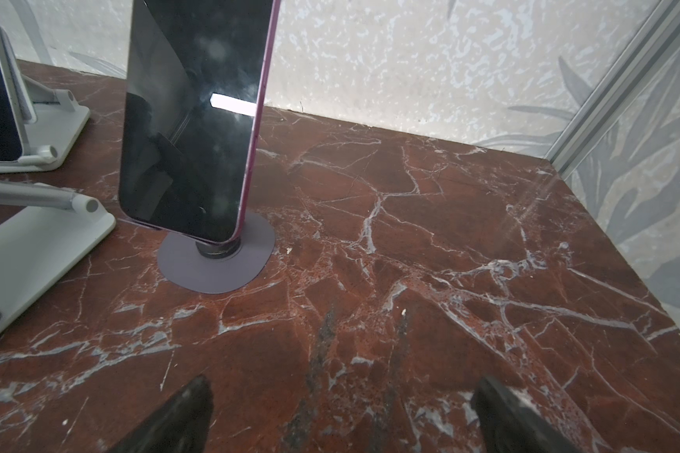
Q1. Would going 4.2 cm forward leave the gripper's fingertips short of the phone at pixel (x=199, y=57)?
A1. Yes

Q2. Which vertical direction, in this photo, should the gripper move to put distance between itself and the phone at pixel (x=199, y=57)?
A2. Down

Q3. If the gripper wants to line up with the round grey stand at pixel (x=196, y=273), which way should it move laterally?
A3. Left

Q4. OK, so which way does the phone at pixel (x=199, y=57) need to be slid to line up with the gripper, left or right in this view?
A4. Right

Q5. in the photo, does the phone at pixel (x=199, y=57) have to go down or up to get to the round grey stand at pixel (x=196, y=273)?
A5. Down

